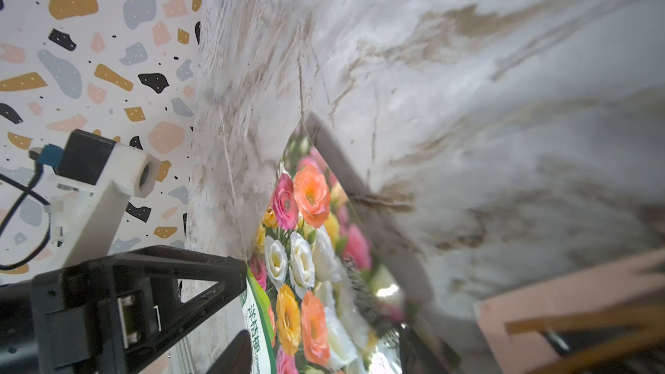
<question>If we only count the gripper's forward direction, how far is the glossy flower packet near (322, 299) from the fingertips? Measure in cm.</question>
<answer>2.7</answer>
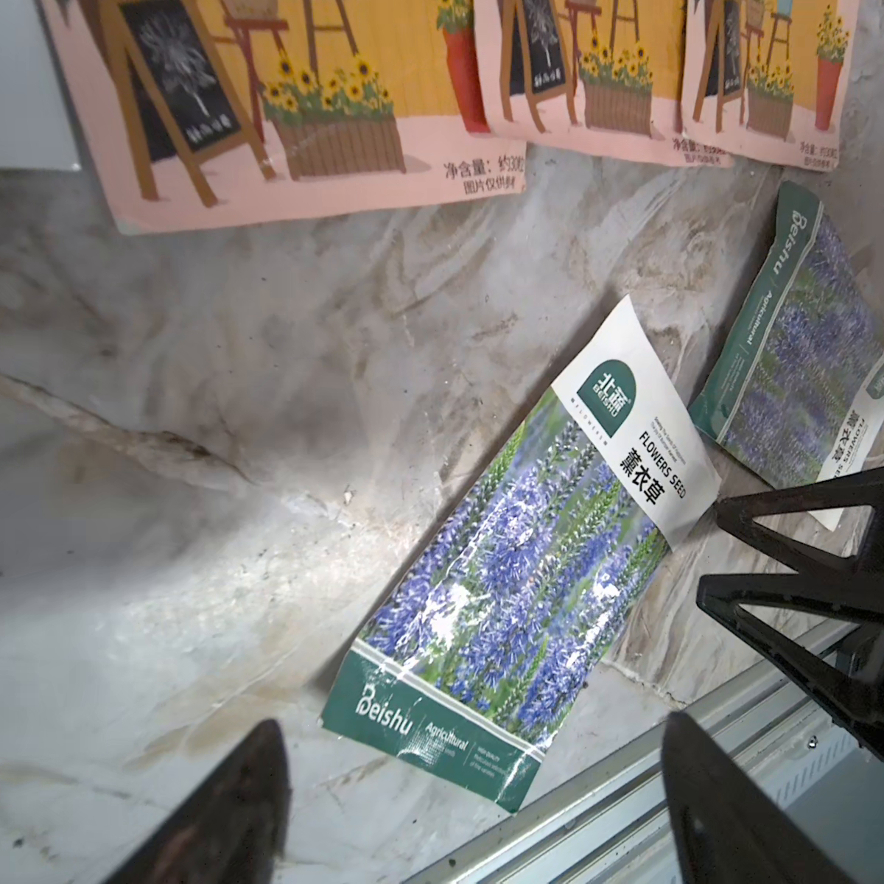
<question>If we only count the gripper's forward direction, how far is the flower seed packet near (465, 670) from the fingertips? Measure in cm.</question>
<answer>7.2</answer>
